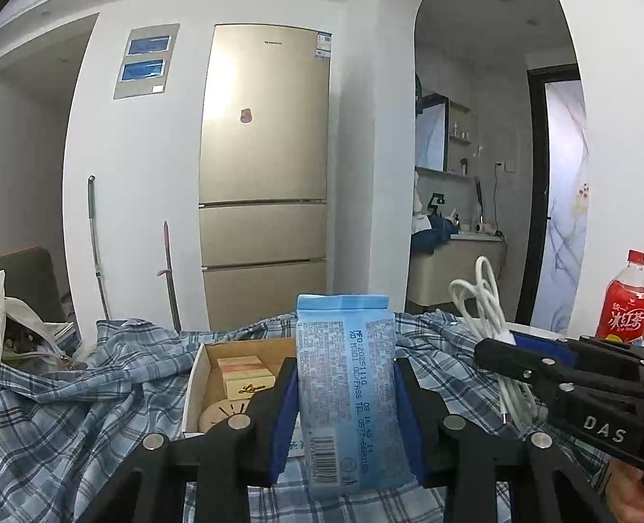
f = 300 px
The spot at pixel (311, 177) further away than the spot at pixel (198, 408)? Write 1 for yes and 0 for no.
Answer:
1
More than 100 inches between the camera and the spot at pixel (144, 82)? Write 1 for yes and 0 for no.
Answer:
0
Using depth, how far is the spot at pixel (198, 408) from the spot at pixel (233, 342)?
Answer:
4.8 inches.
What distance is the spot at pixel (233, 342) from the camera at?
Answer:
15.3 inches.
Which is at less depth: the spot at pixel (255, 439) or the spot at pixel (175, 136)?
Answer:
The spot at pixel (255, 439).
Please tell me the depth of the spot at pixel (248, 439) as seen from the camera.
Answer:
2.7 inches.
